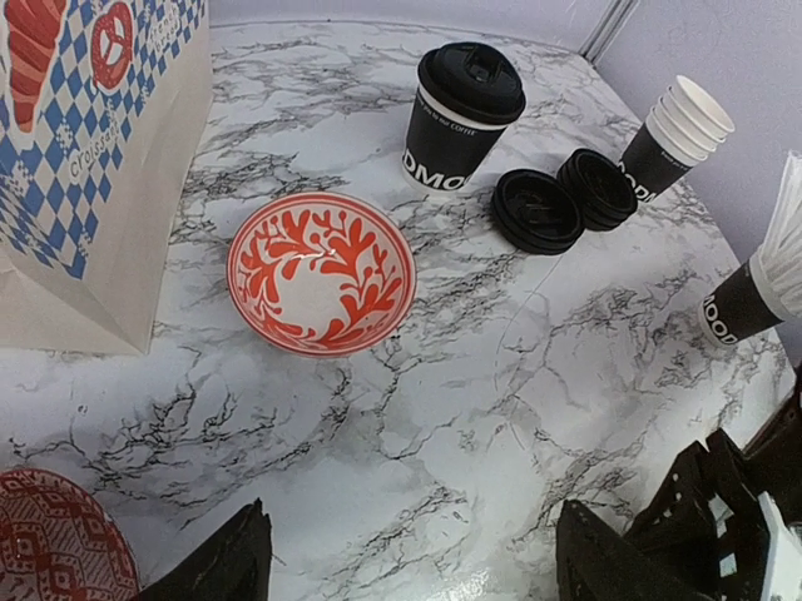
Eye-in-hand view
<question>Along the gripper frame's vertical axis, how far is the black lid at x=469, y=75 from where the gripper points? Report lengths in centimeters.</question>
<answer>Go 12.8 cm up.</answer>
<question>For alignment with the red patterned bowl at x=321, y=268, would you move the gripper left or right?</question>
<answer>Left, judging by the image.</answer>
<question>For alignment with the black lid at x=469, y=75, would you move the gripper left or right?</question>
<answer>Right, judging by the image.</answer>
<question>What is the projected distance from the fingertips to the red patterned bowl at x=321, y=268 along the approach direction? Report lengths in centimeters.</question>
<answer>21.7 cm.</answer>
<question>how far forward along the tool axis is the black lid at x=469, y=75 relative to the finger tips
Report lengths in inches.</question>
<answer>Close to 10.4 in.</answer>
